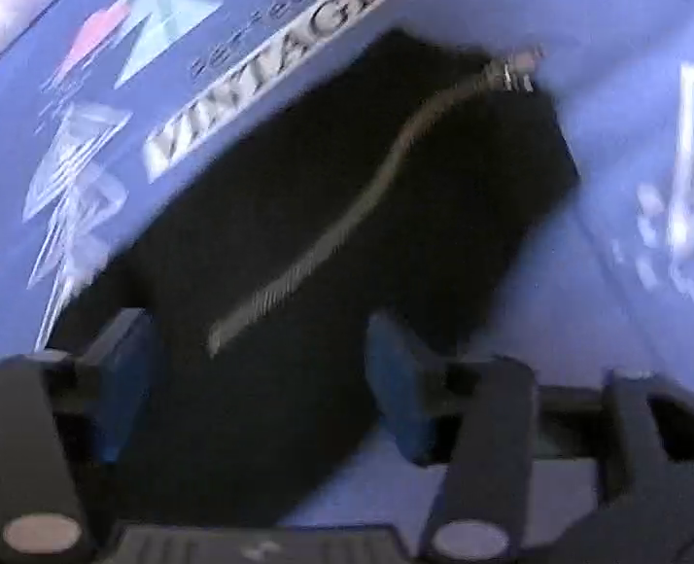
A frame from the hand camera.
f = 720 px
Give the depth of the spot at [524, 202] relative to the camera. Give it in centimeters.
Approximately 25.8 centimeters
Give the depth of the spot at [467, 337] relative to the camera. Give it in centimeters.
Approximately 25.6 centimeters
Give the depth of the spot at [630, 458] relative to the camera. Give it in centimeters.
Approximately 7.5 centimeters
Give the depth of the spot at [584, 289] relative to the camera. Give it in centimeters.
Approximately 24.4 centimeters
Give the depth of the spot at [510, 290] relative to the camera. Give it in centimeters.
Approximately 25.9 centimeters
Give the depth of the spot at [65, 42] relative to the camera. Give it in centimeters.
Approximately 55.3 centimeters
